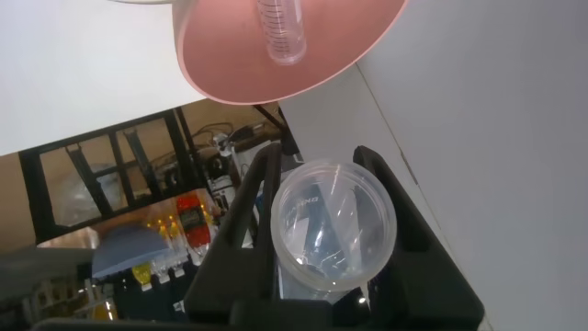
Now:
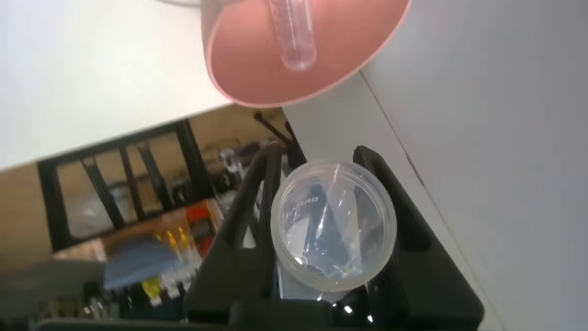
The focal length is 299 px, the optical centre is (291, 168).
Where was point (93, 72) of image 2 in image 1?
[58, 64]
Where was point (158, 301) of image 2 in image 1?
[148, 286]
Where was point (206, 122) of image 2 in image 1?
[197, 108]
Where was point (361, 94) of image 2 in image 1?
[355, 85]
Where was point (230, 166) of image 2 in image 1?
[222, 151]
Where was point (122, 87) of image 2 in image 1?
[94, 80]
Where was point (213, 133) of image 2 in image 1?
[205, 118]
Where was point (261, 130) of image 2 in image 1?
[254, 114]
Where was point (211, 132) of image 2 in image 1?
[203, 118]
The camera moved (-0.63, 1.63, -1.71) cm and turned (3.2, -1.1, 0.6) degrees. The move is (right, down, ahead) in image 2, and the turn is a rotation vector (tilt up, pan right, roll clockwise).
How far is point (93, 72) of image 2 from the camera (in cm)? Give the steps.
Match in image 1: (58, 64)
Lens distortion: small
Without the rotation = (58, 64) rotated by (-3.2, 1.1, -0.6) degrees = (70, 86)
Disparity in x = 70 - 93 = -23 px
Pixels from centre = 70 - 291 = -221 px
Depth = (focal length × move right - pixels from centre × move ahead) / disparity = (299 × (-0.63) - (-221) × (-1.71)) / (-23) = (-188.37 - 377.91) / (-23) = -566.28 / (-23) = 24.6 cm
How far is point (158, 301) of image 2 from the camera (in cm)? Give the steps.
Match in image 1: (148, 286)
Lens distortion: small
Without the rotation = (148, 286) rotated by (-3.2, 1.1, -0.6) degrees = (153, 306)
Disparity in x = 153 - 158 = -5 px, too small to triangulate
Estimated depth ≈ 116.0 cm
